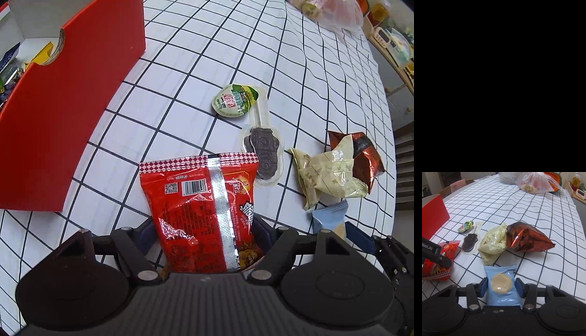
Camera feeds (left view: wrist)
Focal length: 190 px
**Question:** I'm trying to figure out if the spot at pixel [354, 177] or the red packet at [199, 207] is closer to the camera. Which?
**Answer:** red packet at [199, 207]

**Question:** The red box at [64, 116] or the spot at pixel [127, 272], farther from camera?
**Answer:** red box at [64, 116]

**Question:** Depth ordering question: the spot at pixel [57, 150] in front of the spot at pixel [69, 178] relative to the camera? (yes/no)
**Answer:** yes

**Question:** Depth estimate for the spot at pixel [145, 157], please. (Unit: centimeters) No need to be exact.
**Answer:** 17

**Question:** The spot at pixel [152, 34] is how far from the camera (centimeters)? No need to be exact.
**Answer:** 20

